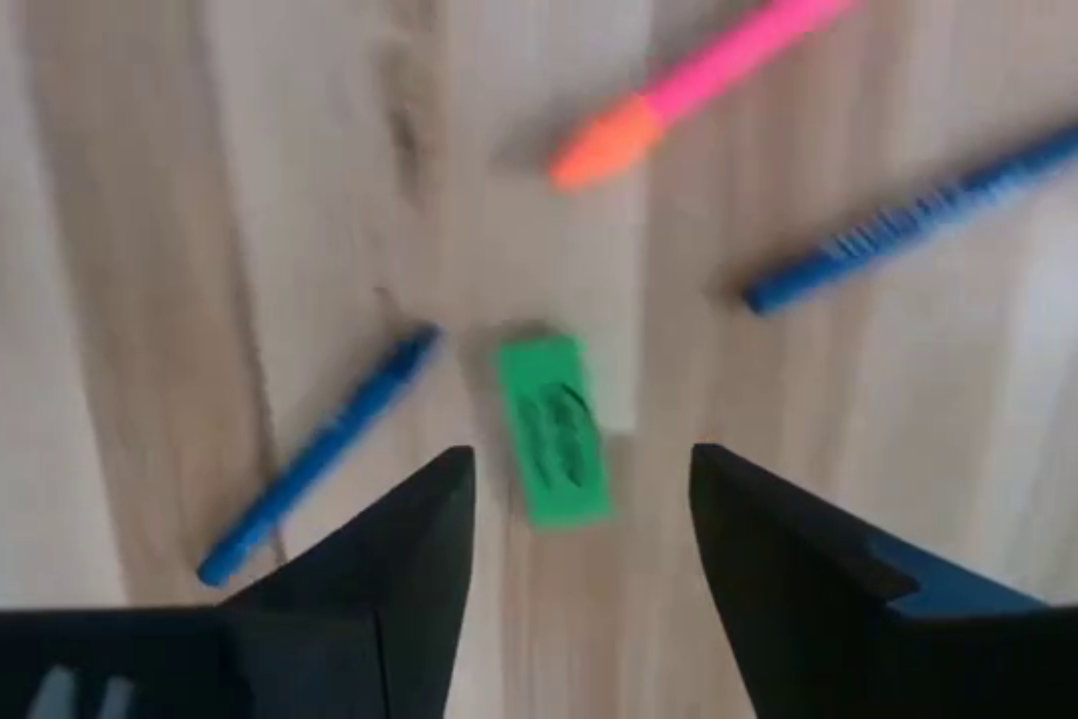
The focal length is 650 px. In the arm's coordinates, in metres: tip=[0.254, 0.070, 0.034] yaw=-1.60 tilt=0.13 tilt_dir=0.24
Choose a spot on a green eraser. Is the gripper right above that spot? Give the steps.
Green eraser: at (541, 362)
Where the gripper would land: (580, 395)
Gap right in the picture ≈ -0.009 m
Gap up in the picture ≈ 0.008 m
Picture right, in the arm's axes = (cos(yaw), sin(yaw)) = (cos(-1.60), sin(-1.60)) = (-0.029, -1.000)
Picture up, in the arm's axes = (-sin(yaw), cos(yaw)) = (1.000, -0.029)
Move = gap right × picture right + gap up × picture up = -0.009 × (-0.029, -1.000) + 0.008 × (1.000, -0.029) = (0.008, 0.009) m
Goal = tip + move = (0.254, 0.070) + (0.008, 0.009) = (0.262, 0.079) m
Distance to move = √(0.008² + 0.009²) = 0.012 m
Lined up (within 0.02 m)? 0.012 < 0.02, so yes
